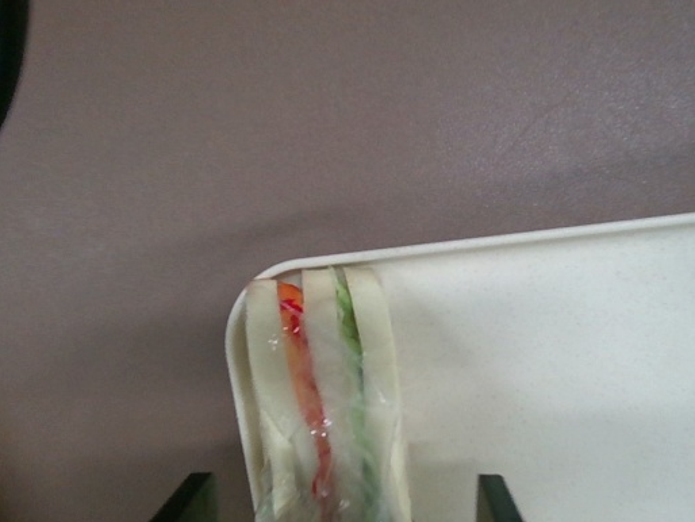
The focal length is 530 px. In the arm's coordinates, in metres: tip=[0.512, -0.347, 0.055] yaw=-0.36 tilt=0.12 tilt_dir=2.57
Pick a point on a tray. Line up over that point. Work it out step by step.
Tray: at (621, 368)
Where the gripper would land: (350, 488)
Gap right in the picture ≈ 0.095 m
Gap up in the picture ≈ 0.028 m
Picture right, in the arm's axes = (cos(yaw), sin(yaw)) = (cos(-0.36), sin(-0.36)) = (0.936, -0.352)
Picture up, in the arm's axes = (-sin(yaw), cos(yaw)) = (0.352, 0.936)
Move = gap right × picture right + gap up × picture up = 0.095 × (0.936, -0.352) + 0.028 × (0.352, 0.936) = (0.099, -0.007) m
Target = tip + move = (0.512, -0.347) + (0.099, -0.007) = (0.611, -0.354) m
Distance to move = √(0.099² + (-0.007)²) = 0.099 m
Lined up to begin with (within 0.02 m)? 0.099 ≥ 0.02, so no
